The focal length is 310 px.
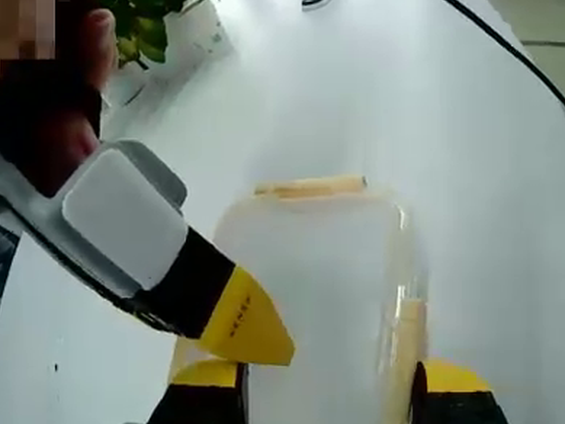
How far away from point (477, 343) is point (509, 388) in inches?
1.46

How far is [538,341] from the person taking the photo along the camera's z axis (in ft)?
0.403

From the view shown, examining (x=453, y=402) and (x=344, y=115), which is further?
(x=344, y=115)

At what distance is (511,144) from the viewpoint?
0.193 metres

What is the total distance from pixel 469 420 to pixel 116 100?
2.821 feet

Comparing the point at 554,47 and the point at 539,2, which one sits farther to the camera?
the point at 539,2

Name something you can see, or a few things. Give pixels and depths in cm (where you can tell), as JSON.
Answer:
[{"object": "clear plastic container", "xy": [323, 340]}, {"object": "black cable", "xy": [462, 7]}, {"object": "white table", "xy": [497, 209], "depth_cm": 17.7}, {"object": "yellow latch", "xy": [308, 188]}]

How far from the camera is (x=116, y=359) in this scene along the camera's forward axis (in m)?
0.273

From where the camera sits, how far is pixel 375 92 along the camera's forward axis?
0.954ft

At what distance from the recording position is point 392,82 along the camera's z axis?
11.37 inches

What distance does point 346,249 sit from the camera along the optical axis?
21.8cm

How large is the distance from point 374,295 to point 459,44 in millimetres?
306

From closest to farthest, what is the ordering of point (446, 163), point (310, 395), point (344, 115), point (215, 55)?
point (310, 395) → point (446, 163) → point (344, 115) → point (215, 55)

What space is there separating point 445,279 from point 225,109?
34.6 cm

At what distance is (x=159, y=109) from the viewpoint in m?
0.535

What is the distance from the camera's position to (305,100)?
333 millimetres

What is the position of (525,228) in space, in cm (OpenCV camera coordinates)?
(16.2, 1.1, 16.0)

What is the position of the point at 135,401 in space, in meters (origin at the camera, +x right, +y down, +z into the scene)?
(-0.153, 0.180, 0.235)
